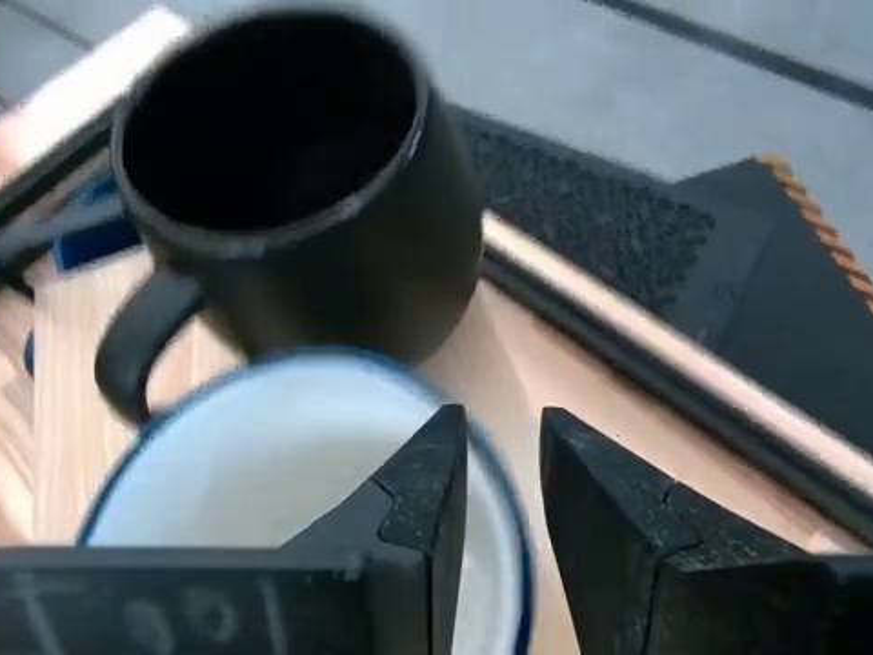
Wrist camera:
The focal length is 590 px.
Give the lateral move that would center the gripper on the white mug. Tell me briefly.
0.037 meters to the left or so.
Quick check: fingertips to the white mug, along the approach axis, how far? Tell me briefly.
The white mug is 0.007 meters ahead.
